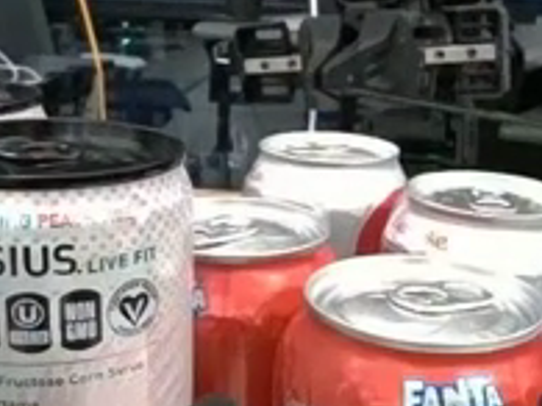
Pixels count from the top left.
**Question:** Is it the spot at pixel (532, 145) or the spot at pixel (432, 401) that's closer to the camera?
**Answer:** spot at pixel (432, 401)

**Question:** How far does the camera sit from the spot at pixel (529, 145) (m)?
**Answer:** 1.016

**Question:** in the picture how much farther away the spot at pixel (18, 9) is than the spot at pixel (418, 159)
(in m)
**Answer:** 1.911

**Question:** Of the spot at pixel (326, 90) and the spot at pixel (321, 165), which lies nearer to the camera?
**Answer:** spot at pixel (321, 165)

